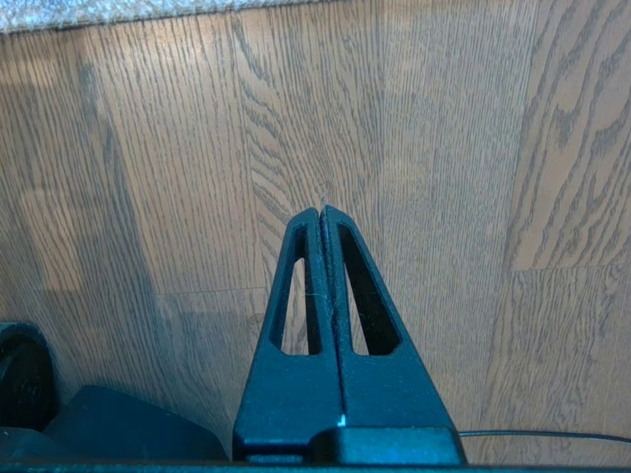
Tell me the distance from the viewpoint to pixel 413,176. 40.4 cm
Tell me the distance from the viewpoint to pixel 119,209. 41.0 cm
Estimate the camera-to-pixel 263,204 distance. 41.1 cm
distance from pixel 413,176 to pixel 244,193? 16.1 cm
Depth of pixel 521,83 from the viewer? 37.4 cm
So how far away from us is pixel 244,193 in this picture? 40.7 cm
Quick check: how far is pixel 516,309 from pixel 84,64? 48.7 cm
